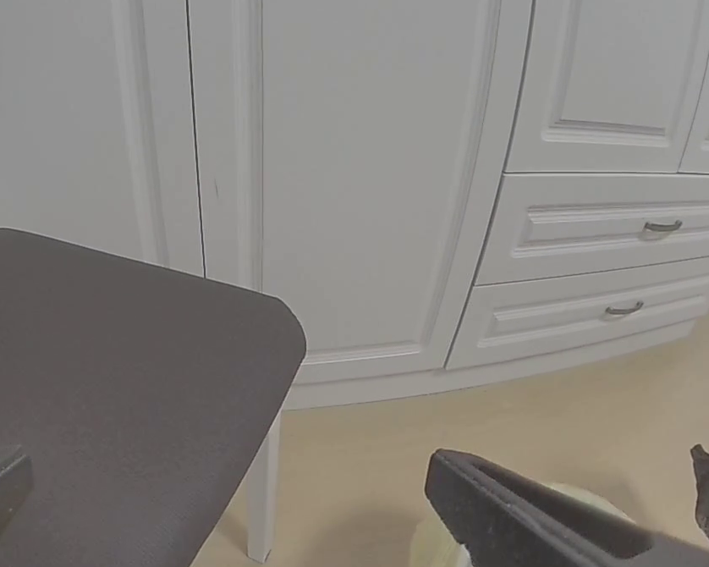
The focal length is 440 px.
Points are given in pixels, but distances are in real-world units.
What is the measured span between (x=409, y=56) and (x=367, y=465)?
1.977 ft

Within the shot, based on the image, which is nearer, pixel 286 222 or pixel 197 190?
pixel 197 190

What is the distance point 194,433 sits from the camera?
0.734 feet

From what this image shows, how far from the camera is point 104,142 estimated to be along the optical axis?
0.406 meters

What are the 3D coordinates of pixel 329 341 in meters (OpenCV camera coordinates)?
(-0.037, 0.089, 0.685)

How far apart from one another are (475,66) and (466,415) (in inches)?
23.66

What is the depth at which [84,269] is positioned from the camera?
0.324m

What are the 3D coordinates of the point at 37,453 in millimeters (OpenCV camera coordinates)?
(-162, 97, 187)

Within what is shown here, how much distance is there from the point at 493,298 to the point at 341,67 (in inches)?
17.67

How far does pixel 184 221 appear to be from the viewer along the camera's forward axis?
494 millimetres

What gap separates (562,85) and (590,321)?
19.34 inches

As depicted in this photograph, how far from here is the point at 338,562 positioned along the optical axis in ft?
1.882

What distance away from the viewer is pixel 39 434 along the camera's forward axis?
19.6cm

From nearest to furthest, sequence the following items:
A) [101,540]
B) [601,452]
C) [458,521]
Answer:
[458,521]
[101,540]
[601,452]

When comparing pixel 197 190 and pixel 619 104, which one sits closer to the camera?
pixel 197 190

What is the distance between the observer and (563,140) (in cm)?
58.8

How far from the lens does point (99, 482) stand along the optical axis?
186mm

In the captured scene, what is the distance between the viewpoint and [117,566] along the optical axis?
15.7cm

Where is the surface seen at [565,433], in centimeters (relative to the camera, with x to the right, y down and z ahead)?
(40.6, 28.1, 81.2)

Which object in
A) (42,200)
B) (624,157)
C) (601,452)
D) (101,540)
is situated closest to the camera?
(101,540)

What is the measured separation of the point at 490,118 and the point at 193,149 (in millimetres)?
366

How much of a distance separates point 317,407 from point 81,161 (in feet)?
1.885

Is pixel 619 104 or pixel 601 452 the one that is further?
pixel 601 452
